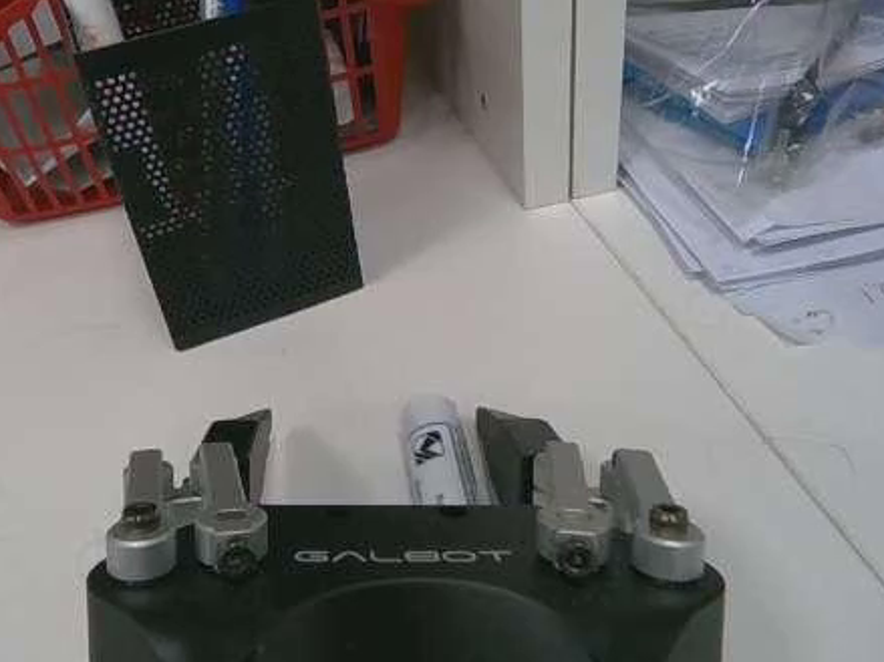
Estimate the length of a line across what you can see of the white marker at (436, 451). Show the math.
Real span ≈ 1.6 cm
Endpoints: (406, 457), (465, 446)
Apparent span = √((465 − 406)² + (457 − 446)²) = 60 px
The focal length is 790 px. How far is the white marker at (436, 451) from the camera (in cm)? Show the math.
Depth = focal length × real span / apparent span = 790 × 1.6 / 60 = 21.1 cm
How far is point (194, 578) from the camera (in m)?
0.121
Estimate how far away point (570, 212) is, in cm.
30.9
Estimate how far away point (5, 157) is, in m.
0.337
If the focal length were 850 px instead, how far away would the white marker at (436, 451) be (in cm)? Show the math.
Depth = focal length × real span / apparent span = 850 × 1.6 / 60 = 22.7 cm
